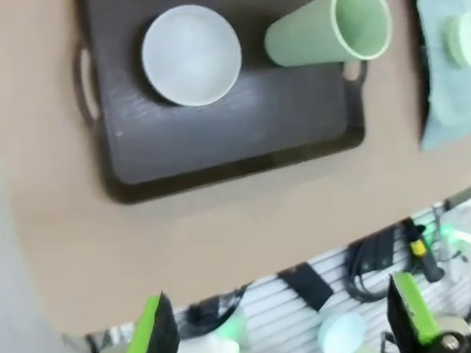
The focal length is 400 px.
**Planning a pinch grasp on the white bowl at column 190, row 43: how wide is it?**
I'd say 12.4 centimetres.

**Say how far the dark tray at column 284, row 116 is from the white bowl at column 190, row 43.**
Straight line: 19.2 centimetres.

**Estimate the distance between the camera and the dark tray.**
Close to 60.4 centimetres.

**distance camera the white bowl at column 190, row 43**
About 48.3 centimetres.

